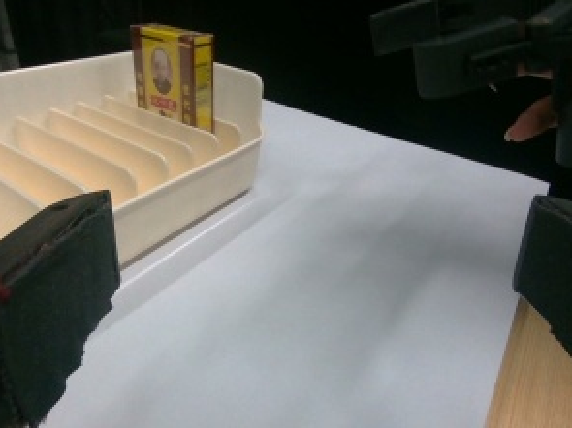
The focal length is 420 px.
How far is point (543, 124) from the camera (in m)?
0.27
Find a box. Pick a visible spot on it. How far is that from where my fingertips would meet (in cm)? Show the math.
Where the fingertips would meet: at (313, 223), depth ~ 11.4 cm
Box: at (173, 51), depth ~ 29.0 cm
Ahead = object depth - fingertip depth = 29.0 - 11.4 = 17.6 cm
Right of the fingertips ~ -8.1 cm
Down from the fingertips ~ -10.7 cm
Total distance = sqrt(ahead**2 + right**2 + down**2) = sqrt(17.6**2 + (-8.1)**2 + (-10.7)**2) = 22.1 cm
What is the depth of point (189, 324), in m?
0.23
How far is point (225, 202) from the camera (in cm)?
34.3
